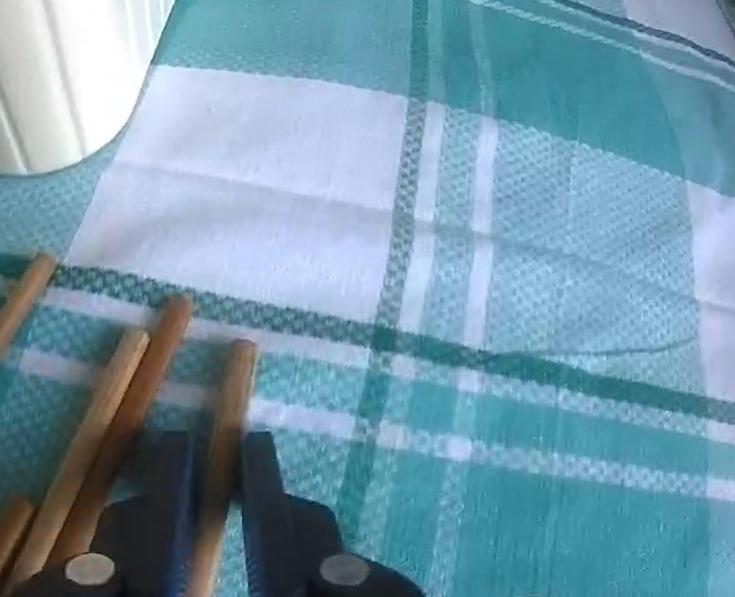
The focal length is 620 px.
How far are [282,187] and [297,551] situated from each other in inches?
3.86

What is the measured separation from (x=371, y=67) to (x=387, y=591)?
156 mm

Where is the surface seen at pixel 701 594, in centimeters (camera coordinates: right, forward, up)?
(9.2, 13.0, -7.4)

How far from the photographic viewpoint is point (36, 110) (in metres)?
0.124

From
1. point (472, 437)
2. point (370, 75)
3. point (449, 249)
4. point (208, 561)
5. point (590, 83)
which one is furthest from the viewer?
point (590, 83)

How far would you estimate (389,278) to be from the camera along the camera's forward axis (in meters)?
0.151

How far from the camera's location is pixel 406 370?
5.53 inches

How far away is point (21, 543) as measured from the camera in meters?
0.103

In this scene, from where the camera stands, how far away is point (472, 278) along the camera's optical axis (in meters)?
0.156

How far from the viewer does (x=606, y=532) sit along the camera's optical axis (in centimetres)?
13.3

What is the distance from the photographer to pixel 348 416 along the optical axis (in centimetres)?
13.3

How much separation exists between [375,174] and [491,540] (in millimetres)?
97

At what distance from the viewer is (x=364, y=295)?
14.8 centimetres

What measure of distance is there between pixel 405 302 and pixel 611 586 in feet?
0.284

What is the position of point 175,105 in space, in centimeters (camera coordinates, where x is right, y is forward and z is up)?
(-5.3, 16.3, 5.5)

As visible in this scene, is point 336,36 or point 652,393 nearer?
point 652,393

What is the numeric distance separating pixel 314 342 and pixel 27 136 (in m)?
0.086

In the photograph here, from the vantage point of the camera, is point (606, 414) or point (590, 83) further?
point (590, 83)

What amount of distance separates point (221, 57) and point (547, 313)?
121 millimetres

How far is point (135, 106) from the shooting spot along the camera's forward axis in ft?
0.527

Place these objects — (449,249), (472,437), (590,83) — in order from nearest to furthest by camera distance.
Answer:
(472,437), (449,249), (590,83)

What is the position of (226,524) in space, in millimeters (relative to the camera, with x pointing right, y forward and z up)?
(-27, 118, -46)
